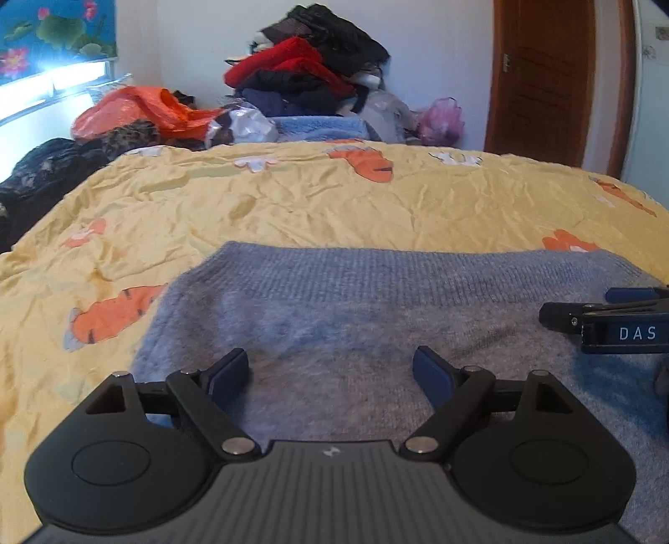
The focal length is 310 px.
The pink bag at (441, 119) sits 65.3 inches from the camera.
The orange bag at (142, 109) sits 25.0 inches from the camera.
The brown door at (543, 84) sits 60.0 inches from the camera.
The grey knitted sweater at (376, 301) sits 7.5 inches from the camera.
